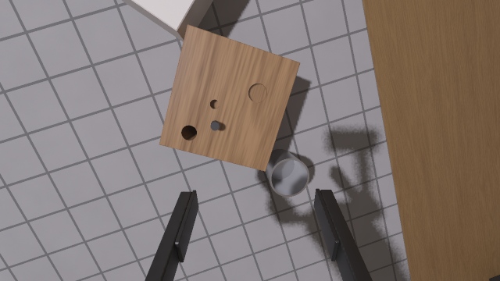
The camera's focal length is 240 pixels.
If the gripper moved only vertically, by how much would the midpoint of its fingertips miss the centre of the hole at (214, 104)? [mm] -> about 55 mm
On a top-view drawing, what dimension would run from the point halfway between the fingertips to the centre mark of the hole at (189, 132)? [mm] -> about 52 mm
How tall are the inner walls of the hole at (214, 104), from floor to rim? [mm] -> about 6 mm
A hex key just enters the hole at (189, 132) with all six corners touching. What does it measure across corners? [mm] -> about 12 mm
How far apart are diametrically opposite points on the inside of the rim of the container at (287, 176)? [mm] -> about 35 mm
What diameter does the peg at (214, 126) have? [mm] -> about 6 mm
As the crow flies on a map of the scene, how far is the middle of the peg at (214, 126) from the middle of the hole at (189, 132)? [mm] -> about 21 mm
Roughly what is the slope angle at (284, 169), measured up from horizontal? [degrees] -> about 0°
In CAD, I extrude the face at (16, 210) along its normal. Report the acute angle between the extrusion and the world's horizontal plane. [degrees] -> about 90°
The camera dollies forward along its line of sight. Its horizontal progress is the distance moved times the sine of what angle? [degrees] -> about 14°
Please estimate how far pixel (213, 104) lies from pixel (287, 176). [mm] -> about 123 mm
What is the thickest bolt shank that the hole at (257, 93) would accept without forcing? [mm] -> about 15 mm
